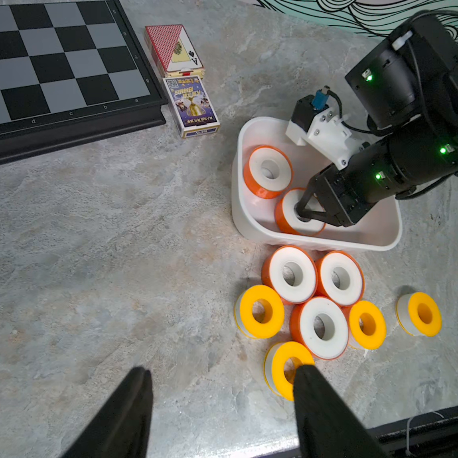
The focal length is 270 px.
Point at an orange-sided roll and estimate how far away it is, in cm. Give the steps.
Pixel: (267, 172)
Edge pixels: (249, 189), (284, 154)
Span in pixels = sqrt((284 - 249)^2 + (189 - 154)^2) = 49 px
True span: about 7.7 cm
Depth = focal length * true span / span in pixels = 270 * 7.7 / 49 = 42.4 cm
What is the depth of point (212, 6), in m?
0.51
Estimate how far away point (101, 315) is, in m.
0.29
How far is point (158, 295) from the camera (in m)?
0.32
